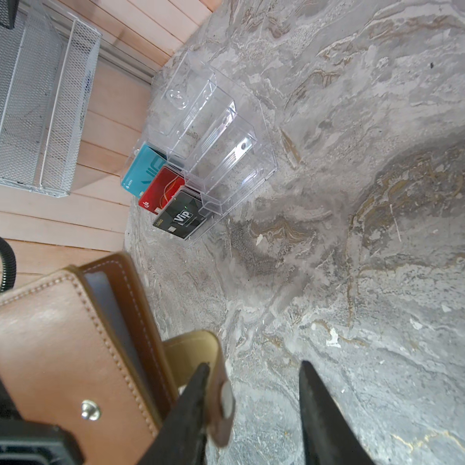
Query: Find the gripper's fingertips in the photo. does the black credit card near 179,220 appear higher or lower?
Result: higher
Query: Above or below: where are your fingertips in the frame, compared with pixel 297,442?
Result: above
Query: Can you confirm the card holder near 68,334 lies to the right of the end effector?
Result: nope
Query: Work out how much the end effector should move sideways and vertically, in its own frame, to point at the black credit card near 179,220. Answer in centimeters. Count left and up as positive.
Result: [9.9, -6.6]
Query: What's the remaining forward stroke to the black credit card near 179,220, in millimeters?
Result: 267
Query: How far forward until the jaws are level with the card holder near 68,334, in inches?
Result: 0.3
